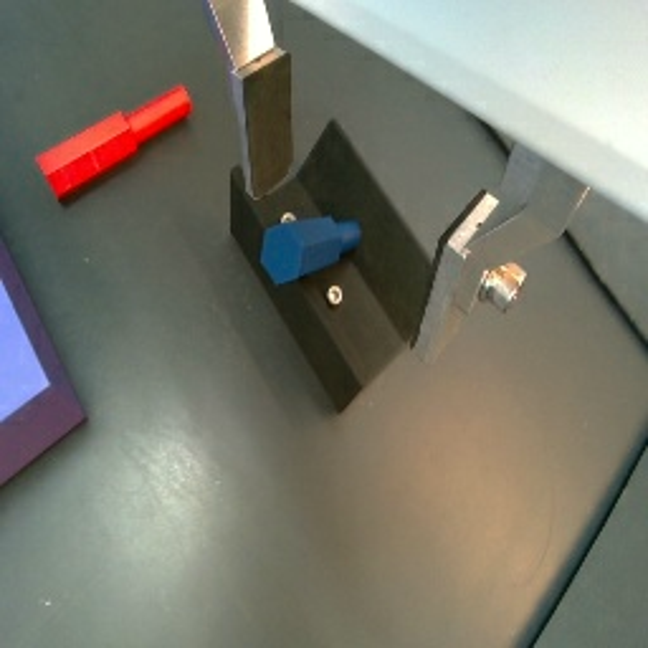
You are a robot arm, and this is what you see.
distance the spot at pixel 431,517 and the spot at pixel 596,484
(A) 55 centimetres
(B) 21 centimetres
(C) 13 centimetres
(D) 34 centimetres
(C)

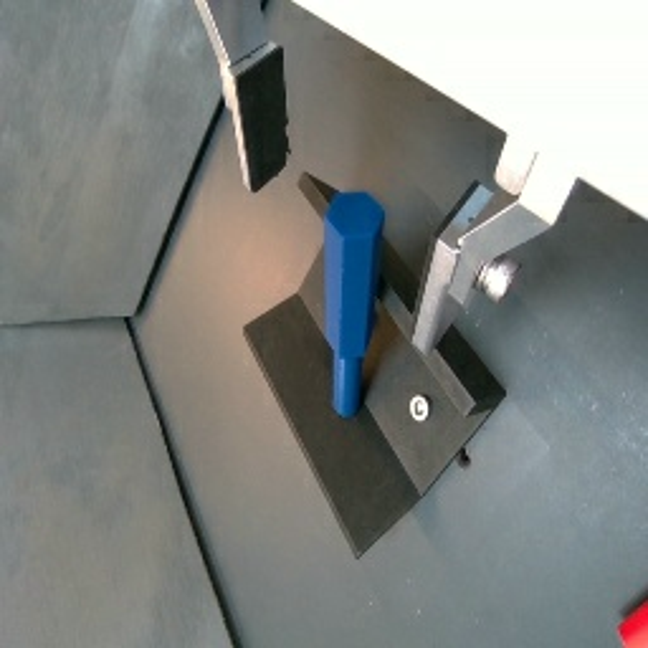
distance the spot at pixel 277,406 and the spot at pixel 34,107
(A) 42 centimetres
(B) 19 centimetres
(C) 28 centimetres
(C)

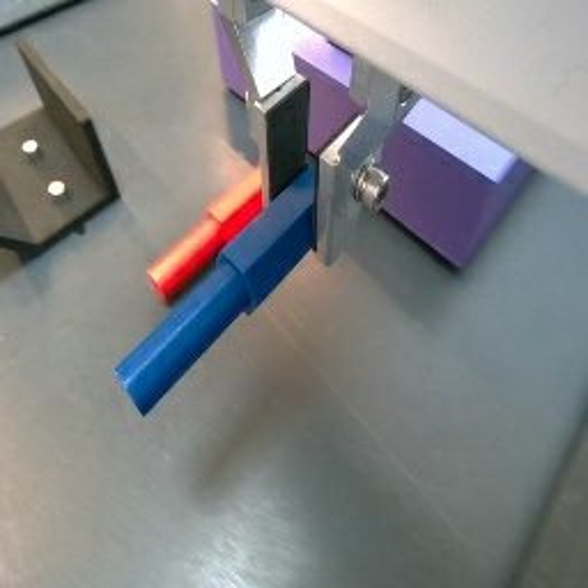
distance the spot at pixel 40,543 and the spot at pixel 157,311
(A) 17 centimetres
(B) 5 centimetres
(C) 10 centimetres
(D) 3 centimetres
(C)

